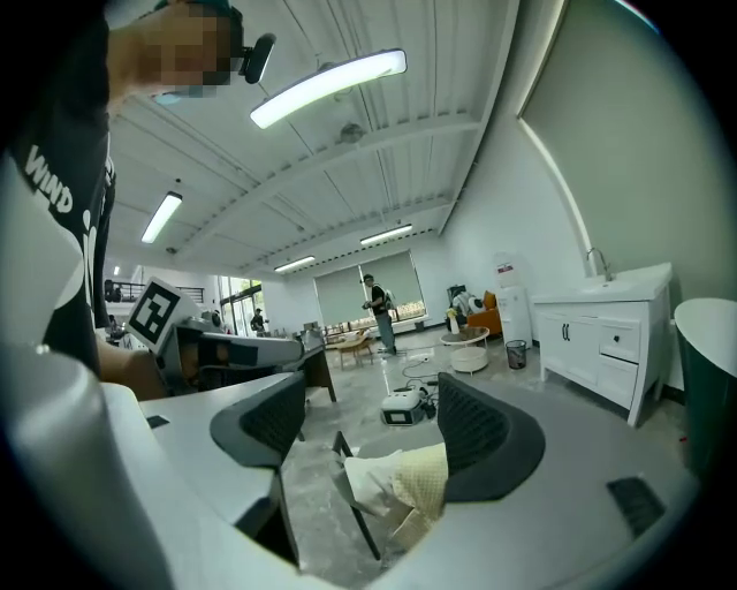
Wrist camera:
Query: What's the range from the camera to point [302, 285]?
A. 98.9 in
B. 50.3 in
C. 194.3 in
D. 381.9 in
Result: C
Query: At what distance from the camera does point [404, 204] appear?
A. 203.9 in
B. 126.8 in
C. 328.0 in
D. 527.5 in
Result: B
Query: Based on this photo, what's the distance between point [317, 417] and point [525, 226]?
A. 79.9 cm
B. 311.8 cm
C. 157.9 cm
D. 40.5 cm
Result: B
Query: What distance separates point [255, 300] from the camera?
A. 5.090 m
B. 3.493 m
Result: A
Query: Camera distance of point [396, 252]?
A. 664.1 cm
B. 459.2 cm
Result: B
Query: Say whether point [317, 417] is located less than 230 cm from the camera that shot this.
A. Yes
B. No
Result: A
